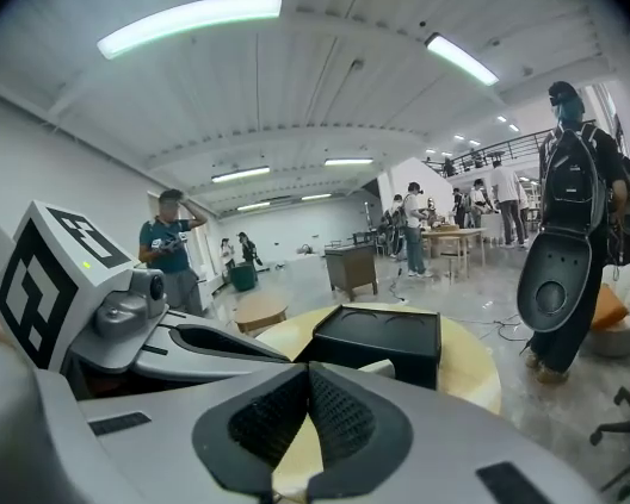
[request] Is the surface at (147, 319) further back in the scene than the surface at (316, 194)? (yes/no)
[reply] No.
[request] Compare the depth of the surface at (331, 148) and the surface at (252, 209). Which is farther?
[reply] surface at (252, 209)
[request] Is the container at (382, 340) further back in the scene than the surface at (295, 142)? (yes/no)
[reply] No.
[request] How far back from the lens is the surface at (384, 190)? Use m.
[reply] 5.45
[request] Tell me the distance between the container at (382, 340) and the surface at (316, 194). Use m.
[reply] 5.74
